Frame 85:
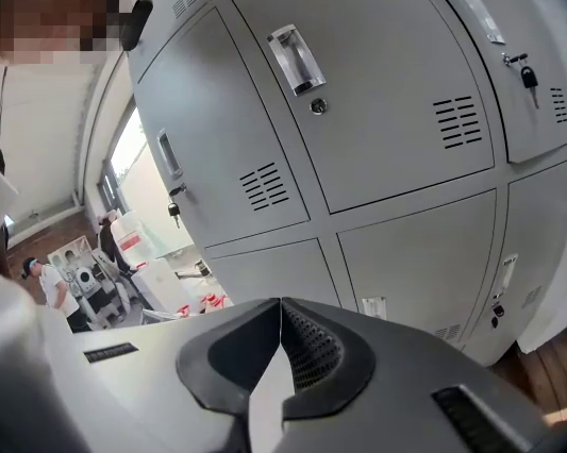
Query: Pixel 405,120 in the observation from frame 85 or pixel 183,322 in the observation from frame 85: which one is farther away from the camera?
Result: pixel 405,120 in the observation from frame 85
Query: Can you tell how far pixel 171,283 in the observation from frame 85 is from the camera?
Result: 1.256 m
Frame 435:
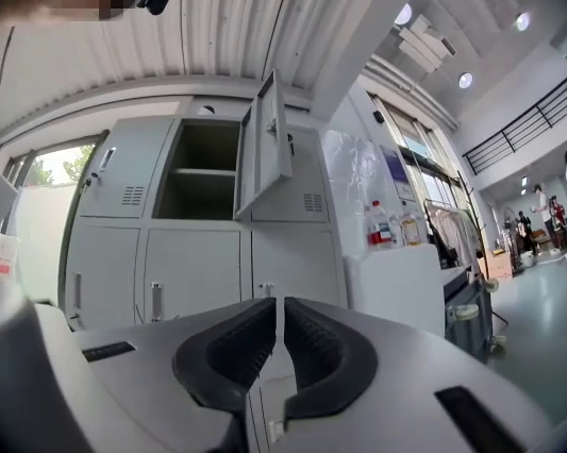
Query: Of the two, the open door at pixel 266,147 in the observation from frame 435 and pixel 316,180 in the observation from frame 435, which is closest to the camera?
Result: the open door at pixel 266,147 in the observation from frame 435
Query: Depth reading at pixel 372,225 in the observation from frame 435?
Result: 0.652 m
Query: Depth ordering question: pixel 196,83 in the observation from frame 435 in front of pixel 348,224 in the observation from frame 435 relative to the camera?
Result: no
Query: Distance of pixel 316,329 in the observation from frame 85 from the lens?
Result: 0.075 m
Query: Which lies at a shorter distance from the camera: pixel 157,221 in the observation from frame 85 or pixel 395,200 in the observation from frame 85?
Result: pixel 395,200 in the observation from frame 85
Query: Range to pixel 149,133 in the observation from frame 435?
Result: 0.445 m
